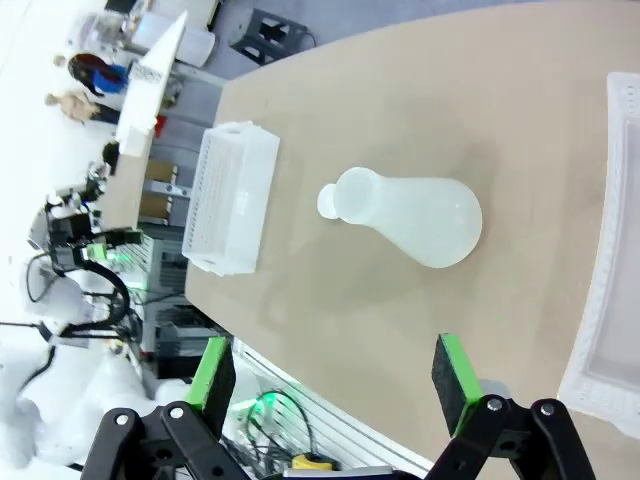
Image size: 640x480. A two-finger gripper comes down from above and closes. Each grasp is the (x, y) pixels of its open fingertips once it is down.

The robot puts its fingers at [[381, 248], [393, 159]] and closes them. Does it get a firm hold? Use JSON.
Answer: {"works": true}

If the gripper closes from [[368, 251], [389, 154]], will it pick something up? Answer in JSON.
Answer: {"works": true}

